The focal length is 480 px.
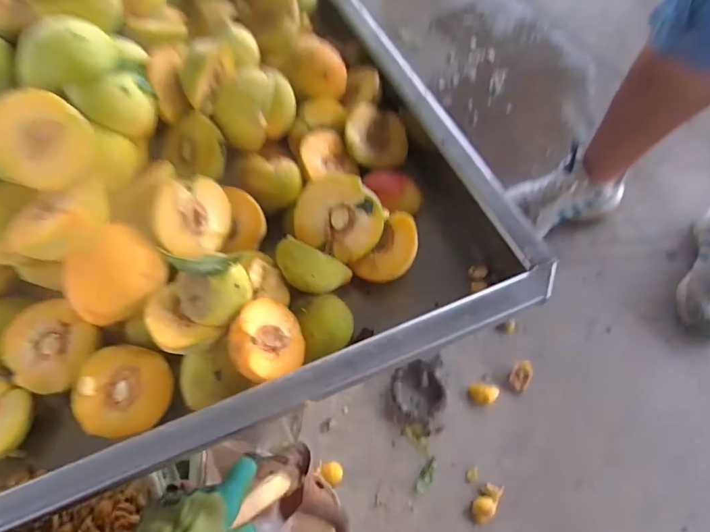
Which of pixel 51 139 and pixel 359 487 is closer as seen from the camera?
pixel 51 139

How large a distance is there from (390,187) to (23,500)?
13.60 inches

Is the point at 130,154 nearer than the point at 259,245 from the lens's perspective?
Yes

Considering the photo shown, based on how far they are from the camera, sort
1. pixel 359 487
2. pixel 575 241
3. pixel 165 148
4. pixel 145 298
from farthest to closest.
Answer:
pixel 575 241 > pixel 359 487 > pixel 165 148 > pixel 145 298

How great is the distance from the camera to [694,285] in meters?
0.868

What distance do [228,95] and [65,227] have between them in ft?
0.551

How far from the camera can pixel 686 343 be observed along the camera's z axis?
2.769 feet

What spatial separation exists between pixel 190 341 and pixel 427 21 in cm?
121.3

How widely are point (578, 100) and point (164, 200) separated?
102.3cm

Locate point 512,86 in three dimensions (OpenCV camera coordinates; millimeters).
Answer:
(362, -419, 1162)

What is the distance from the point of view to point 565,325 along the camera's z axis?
0.846 m

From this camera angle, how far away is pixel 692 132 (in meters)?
1.075

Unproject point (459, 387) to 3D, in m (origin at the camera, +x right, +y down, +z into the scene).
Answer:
(0.156, 0.186, 0.754)

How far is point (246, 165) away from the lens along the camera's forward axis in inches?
15.71

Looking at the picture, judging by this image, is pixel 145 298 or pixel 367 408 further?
pixel 367 408

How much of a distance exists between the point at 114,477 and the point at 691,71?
0.788 m

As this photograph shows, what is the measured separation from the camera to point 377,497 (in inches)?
27.63

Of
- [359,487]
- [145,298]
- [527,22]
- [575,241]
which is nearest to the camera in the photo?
[145,298]

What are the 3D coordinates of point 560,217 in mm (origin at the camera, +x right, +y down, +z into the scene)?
(362, -87, 899)

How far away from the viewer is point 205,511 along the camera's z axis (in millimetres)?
354

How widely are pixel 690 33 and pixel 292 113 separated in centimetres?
50.7

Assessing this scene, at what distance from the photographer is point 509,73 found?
3.851 ft

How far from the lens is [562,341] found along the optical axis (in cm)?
82.5
